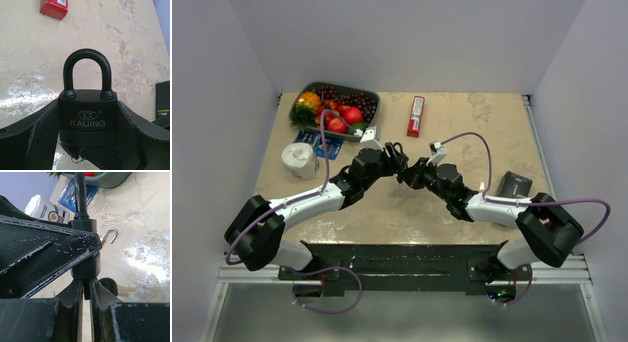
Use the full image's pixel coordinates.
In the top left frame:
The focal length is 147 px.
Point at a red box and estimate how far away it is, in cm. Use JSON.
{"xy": [54, 2], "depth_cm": 29.0}
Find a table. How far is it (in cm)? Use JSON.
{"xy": [20, 65], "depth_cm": 26.5}
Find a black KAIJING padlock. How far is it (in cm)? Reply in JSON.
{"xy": [87, 114], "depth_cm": 12.3}
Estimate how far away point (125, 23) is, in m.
0.493
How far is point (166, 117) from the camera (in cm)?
16.3
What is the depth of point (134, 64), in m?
0.465
